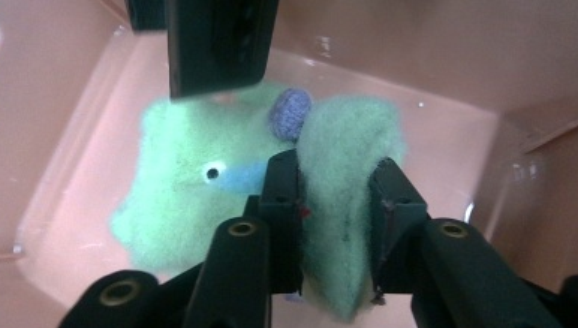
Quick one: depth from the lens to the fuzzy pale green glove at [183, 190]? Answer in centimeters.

10.6 cm or so.

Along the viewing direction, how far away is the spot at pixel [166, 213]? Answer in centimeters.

Somewhere near 10.3 cm.

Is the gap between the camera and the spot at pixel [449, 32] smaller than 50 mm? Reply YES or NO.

NO.

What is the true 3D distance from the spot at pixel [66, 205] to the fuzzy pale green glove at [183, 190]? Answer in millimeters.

Best guess: 129 mm.

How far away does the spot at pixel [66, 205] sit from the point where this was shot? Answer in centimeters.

That's 19.1 cm.

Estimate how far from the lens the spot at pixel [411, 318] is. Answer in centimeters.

Its depth is about 13.6 cm.

